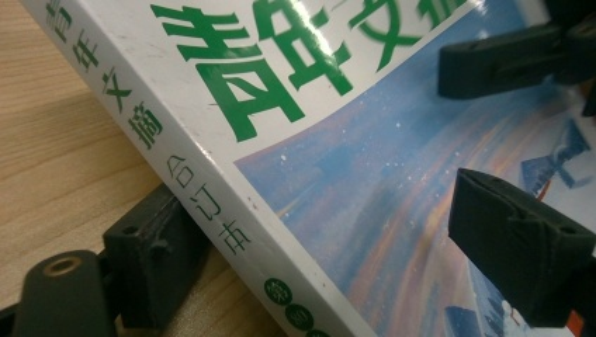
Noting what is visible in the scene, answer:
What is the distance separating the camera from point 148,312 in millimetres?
61

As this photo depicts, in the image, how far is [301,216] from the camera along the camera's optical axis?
0.08m

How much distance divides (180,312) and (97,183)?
48mm

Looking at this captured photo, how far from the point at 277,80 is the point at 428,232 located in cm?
6.7

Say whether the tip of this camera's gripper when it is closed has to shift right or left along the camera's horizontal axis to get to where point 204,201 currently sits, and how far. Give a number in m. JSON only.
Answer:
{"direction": "left", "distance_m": 0.031}

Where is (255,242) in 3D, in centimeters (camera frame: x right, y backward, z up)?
(-0.9, -6.4, -1.6)

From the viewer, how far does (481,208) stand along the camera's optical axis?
0.245 ft

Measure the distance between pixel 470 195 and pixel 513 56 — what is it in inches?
2.34

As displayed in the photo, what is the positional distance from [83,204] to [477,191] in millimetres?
110

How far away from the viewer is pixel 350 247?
82mm

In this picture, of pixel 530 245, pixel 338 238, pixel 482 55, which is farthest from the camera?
pixel 482 55

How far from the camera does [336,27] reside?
120mm

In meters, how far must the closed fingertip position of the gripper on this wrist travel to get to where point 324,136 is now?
0.02

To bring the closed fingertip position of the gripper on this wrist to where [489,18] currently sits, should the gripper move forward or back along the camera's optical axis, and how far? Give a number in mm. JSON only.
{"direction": "forward", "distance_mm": 42}

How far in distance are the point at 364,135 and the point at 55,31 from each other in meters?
0.09

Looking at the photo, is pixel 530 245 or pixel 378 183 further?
pixel 378 183

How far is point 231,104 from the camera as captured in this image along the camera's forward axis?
3.47 inches

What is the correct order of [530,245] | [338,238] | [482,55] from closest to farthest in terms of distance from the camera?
[530,245] < [338,238] < [482,55]

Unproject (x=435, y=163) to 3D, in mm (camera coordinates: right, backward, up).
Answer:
(47, -105, 1)

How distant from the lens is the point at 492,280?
72 millimetres

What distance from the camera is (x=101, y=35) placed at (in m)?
0.06

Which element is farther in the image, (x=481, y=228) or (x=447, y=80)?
(x=447, y=80)

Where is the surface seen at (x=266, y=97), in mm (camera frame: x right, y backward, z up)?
(-10, -95, 22)

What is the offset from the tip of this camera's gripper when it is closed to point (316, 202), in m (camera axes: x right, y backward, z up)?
(-0.005, 0.027, -0.003)

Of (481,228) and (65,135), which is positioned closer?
(481,228)

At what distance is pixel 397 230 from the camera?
0.09 m

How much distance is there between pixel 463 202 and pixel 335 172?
36 mm
